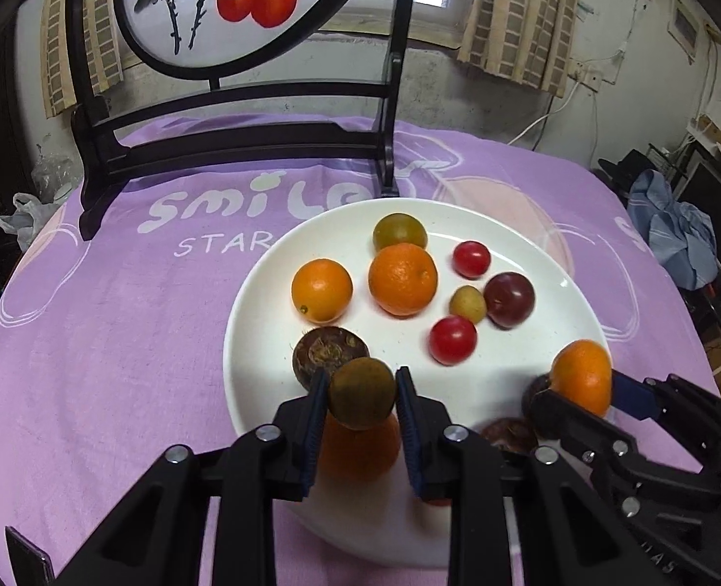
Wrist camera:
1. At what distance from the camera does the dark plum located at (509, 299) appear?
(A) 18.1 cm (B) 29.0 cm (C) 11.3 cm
(A) 18.1 cm
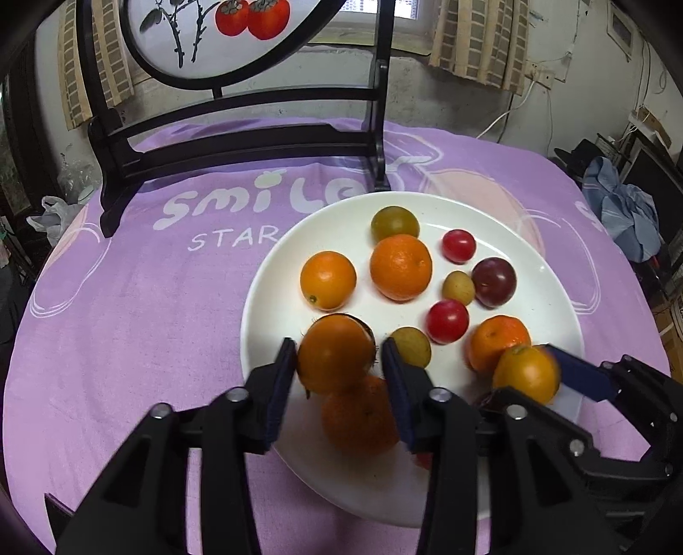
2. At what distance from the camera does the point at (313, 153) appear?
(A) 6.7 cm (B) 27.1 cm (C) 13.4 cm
(B) 27.1 cm
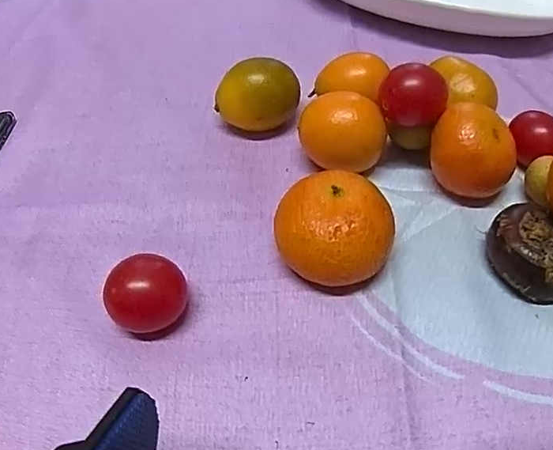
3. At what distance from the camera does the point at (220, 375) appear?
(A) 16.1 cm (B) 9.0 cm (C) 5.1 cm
(A) 16.1 cm
